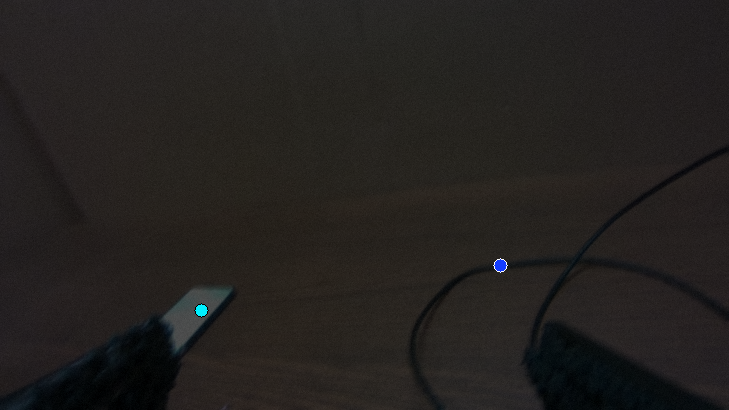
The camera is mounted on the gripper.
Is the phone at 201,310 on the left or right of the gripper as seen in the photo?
left
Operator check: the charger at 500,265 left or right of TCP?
right
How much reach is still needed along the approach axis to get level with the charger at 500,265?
26.4 cm
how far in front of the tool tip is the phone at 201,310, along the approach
27.8 cm
